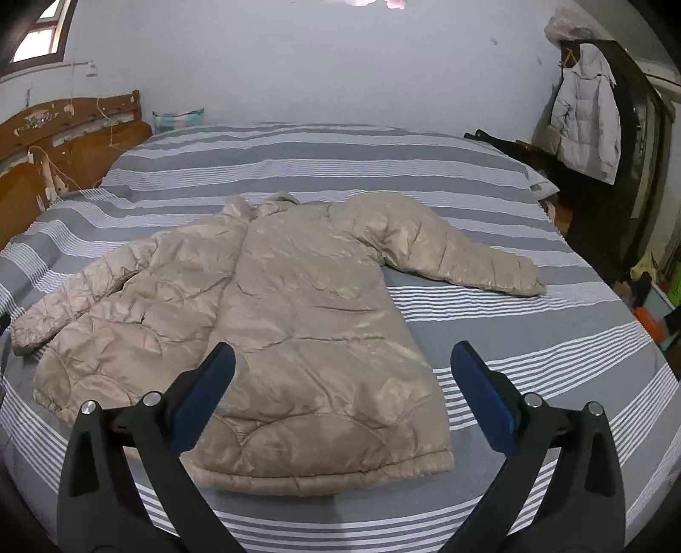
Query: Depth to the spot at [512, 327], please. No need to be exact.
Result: Close to 369mm.
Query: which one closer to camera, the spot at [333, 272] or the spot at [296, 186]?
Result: It looks like the spot at [333, 272] is nearer.
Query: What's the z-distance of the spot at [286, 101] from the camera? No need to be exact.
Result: 1343mm.
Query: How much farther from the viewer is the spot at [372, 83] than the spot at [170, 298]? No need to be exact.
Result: Approximately 968mm.
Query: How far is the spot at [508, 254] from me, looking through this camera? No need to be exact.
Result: Maybe 484mm.
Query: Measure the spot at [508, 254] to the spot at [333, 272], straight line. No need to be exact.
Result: Roughly 387mm.
